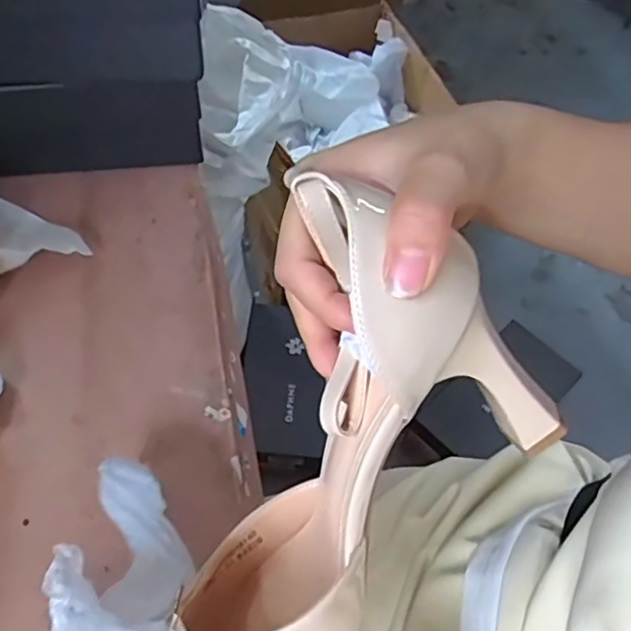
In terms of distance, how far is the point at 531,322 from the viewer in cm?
114.9

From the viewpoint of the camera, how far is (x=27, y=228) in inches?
20.13

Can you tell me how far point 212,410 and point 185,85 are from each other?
9.76 inches

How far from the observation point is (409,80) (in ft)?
3.875

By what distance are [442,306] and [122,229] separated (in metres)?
0.379

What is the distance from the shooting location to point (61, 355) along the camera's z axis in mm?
464

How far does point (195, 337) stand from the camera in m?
0.475

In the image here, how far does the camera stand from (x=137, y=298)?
19.27 inches

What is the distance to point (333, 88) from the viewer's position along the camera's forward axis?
1122 mm

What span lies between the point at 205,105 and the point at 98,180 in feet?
1.213

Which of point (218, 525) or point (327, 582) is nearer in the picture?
point (327, 582)

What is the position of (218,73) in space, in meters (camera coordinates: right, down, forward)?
(-0.133, -0.331, 0.860)

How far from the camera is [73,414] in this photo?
44.2 cm

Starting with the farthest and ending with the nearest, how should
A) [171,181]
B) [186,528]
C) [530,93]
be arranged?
1. [530,93]
2. [171,181]
3. [186,528]

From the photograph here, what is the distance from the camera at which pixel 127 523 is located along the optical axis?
0.345 meters

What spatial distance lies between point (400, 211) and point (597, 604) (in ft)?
0.628

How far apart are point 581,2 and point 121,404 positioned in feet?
6.650

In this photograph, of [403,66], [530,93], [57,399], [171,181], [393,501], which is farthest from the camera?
[530,93]

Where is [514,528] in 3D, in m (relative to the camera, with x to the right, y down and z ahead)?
(0.130, 0.140, 0.413)

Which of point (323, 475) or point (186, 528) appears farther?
point (186, 528)

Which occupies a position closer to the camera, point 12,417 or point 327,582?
point 327,582

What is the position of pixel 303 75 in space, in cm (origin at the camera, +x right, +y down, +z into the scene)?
(-2.3, -41.7, 109.7)

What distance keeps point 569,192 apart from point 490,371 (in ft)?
0.390
